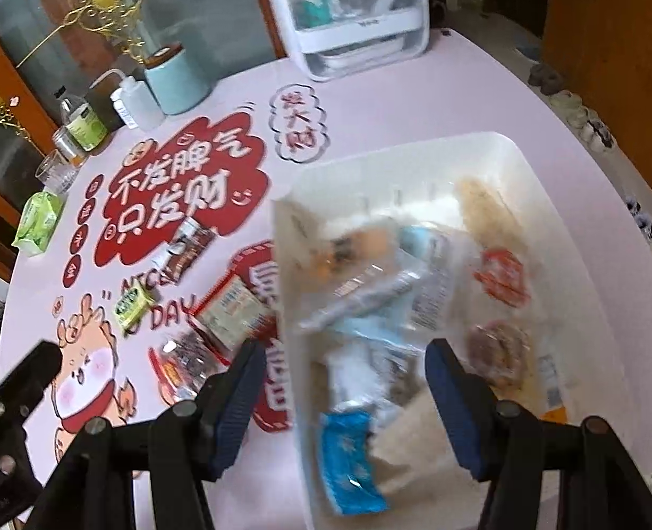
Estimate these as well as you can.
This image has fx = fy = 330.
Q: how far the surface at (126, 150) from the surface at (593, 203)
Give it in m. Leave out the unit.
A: 0.837
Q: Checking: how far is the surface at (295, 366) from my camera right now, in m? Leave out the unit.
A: 0.229
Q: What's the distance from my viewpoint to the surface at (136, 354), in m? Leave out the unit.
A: 0.345
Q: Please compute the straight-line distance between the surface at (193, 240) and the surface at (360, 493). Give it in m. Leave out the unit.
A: 0.341
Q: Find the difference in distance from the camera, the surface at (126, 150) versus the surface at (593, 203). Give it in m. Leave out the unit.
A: 0.263
